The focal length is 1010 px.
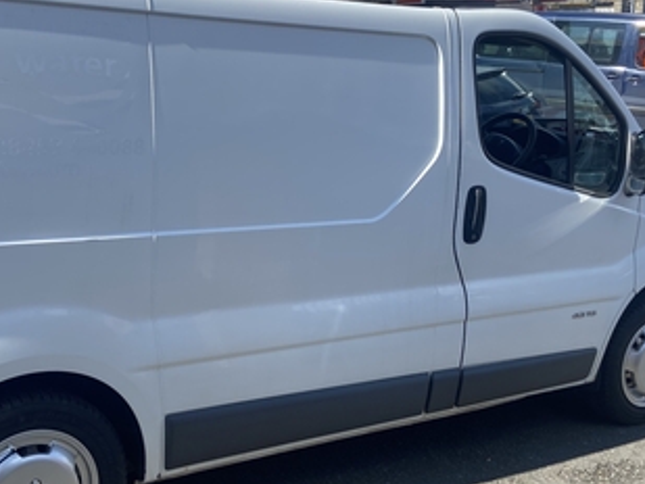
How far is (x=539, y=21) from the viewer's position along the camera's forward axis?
434 cm

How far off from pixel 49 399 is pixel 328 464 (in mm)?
1605

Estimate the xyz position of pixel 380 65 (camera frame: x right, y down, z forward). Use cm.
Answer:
(22, -66, 380)

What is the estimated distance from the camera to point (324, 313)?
3.73m

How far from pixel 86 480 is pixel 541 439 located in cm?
234

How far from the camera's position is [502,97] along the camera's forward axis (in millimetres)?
4208

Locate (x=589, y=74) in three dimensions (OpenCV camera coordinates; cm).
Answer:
(118, -74, 452)

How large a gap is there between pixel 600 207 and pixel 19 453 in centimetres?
271

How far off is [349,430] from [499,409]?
1.47 m

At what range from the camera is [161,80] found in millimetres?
3250

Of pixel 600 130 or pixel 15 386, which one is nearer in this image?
pixel 15 386

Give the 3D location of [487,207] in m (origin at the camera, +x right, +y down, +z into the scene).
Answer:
(0.66, -0.14, 4.08)

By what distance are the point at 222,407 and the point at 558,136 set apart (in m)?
1.94

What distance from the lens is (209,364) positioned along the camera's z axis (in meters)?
3.48

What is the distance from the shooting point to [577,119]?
4.46 meters

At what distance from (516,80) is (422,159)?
26.9 inches

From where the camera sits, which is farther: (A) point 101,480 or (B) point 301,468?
(B) point 301,468

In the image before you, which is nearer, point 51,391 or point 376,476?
point 51,391

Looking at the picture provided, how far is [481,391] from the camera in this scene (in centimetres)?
427

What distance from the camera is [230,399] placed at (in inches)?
140

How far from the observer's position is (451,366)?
13.6 ft
